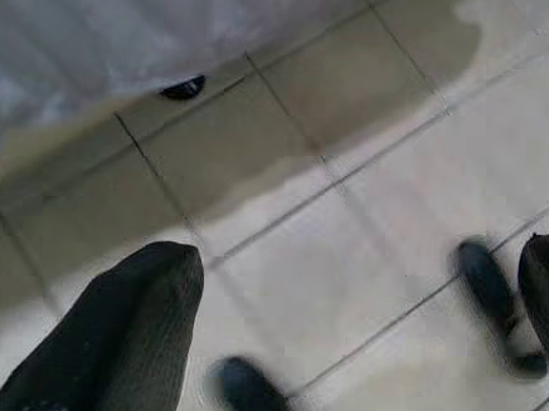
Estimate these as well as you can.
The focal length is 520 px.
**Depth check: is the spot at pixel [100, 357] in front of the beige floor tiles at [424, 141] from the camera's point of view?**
Yes

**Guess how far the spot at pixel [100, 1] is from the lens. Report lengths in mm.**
Approx. 339 mm

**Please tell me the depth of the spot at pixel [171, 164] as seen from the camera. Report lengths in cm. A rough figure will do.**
Approx. 66 cm

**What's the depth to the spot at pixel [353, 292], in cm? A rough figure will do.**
Approx. 63 cm

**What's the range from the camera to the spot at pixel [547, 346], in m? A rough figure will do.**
Approx. 0.09 m

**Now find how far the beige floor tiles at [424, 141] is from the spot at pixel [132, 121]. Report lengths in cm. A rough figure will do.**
Approx. 38 cm

